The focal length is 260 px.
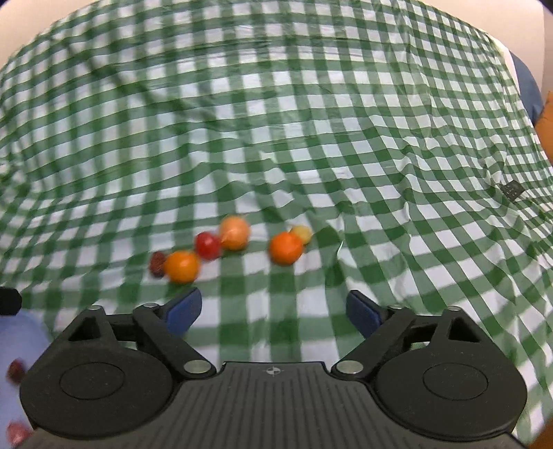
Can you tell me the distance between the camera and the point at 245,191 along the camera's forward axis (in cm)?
37.8

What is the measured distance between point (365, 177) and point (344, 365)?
39.7 cm

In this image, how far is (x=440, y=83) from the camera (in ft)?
1.587

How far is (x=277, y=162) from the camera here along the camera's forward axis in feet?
1.431

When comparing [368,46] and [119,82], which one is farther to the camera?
[368,46]

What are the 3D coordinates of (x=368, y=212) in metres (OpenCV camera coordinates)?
(0.133, -0.026, 0.351)

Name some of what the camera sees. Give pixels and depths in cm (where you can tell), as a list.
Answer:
- green checked cloth (311,138): 46.3 cm
- dark date (157,264): 27.1 cm
- small dark tag (511,189)

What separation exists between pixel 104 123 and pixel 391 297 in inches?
22.58

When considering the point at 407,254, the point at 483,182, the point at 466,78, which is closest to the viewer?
the point at 407,254

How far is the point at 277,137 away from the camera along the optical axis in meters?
0.462

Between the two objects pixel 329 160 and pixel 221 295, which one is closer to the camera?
pixel 221 295

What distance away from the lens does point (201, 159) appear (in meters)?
0.425

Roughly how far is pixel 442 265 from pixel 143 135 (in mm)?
540

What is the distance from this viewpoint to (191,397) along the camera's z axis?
0.045 m

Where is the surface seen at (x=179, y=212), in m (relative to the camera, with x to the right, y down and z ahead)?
(-0.139, -0.027, 0.359)

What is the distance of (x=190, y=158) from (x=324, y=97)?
291 mm

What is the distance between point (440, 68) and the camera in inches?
18.86

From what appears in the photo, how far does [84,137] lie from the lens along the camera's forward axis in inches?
15.76
